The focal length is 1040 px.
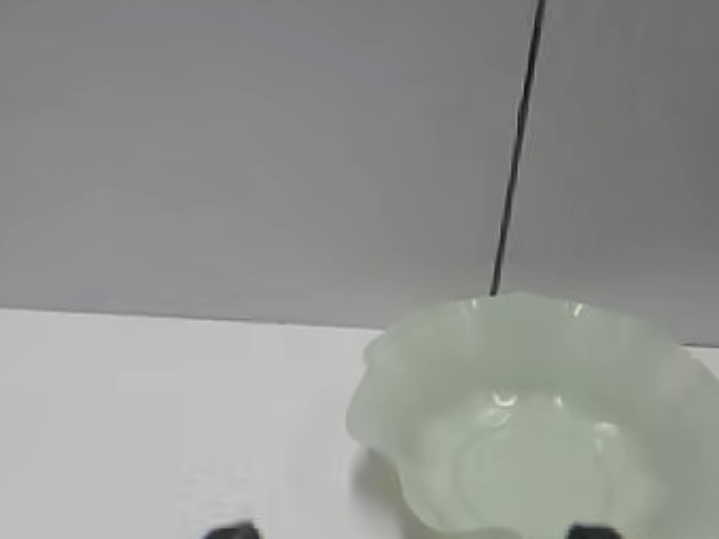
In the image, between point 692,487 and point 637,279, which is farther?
point 637,279

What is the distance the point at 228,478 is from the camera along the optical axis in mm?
582

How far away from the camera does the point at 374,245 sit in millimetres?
668

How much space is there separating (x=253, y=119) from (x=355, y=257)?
11.2cm

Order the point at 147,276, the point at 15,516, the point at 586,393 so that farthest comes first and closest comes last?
the point at 147,276, the point at 586,393, the point at 15,516

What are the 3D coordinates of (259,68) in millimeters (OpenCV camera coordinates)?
(-57, -115, 606)

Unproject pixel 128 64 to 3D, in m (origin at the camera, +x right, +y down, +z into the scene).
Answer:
(-0.132, -0.116, 0.607)

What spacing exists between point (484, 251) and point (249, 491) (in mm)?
217

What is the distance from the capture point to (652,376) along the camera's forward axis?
613mm

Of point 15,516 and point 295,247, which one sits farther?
point 295,247

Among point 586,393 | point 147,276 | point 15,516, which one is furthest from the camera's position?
point 147,276

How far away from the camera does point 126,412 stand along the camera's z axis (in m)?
0.624

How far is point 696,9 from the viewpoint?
585mm

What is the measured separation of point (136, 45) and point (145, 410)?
21.2cm

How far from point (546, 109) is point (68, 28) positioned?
0.275 m

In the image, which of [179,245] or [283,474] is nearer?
[283,474]

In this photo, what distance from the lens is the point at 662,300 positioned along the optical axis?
68.7cm

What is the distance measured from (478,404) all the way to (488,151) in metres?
0.154

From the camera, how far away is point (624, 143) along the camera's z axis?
62.8 cm

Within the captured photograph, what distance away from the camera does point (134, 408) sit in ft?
2.060

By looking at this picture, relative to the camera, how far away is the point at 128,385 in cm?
64.7

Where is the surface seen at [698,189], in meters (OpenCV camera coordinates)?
(0.210, -0.049, 0.644)

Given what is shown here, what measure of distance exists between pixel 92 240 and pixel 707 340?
41.3 cm
